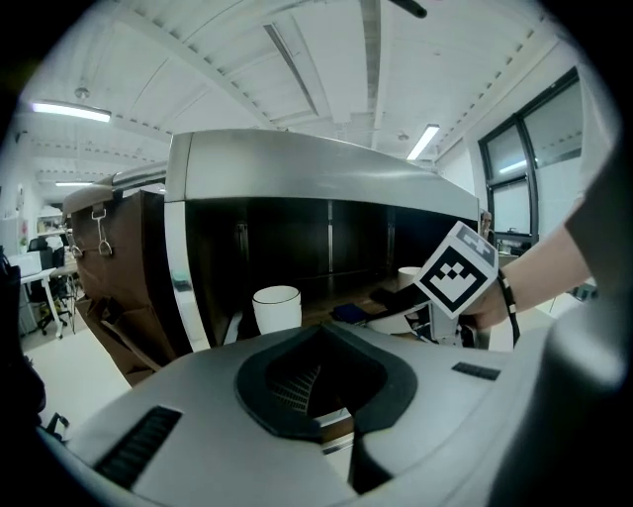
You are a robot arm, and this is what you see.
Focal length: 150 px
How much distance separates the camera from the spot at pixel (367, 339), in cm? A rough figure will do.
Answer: 8 centimeters
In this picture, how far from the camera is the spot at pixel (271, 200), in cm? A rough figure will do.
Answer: 17 centimeters
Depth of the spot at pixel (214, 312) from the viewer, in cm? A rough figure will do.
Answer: 19 centimeters
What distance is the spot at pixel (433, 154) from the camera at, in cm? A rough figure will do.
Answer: 271 centimeters
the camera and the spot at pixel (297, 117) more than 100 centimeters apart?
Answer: yes
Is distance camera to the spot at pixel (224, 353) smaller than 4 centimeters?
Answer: no
